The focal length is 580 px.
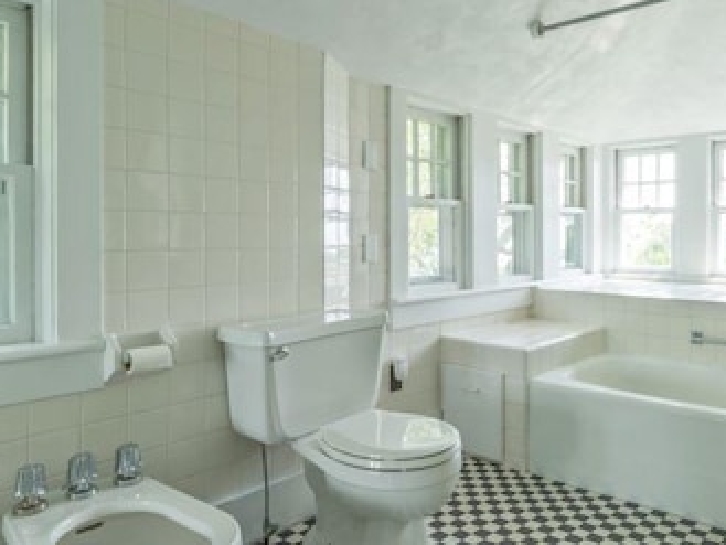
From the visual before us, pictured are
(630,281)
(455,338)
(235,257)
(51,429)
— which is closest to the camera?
(51,429)

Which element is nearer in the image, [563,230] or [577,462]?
[577,462]

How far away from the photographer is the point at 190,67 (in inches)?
80.5

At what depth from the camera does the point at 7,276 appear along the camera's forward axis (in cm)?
185

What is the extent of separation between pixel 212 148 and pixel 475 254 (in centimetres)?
160

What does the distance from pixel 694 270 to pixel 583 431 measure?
5.66ft

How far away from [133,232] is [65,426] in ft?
1.94

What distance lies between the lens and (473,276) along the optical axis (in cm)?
318

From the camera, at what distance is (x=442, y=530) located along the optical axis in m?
2.21

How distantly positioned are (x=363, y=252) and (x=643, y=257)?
90.8 inches

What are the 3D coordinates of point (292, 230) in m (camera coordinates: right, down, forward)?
(-0.25, -0.17, 2.33)

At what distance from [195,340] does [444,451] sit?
0.93 m

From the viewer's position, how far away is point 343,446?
1869 mm

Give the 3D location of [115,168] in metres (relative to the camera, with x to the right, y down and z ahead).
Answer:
(-0.73, -0.32, 1.91)

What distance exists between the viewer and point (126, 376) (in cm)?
196

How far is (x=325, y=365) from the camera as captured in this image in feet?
6.96

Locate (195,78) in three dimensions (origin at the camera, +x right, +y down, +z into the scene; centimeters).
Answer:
(-55, -67, 206)

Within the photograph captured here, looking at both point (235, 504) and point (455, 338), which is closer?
point (235, 504)

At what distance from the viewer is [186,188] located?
2051 millimetres

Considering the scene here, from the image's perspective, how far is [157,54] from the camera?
1978 mm

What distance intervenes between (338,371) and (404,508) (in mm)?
568

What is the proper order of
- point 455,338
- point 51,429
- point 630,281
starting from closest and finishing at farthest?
1. point 51,429
2. point 455,338
3. point 630,281
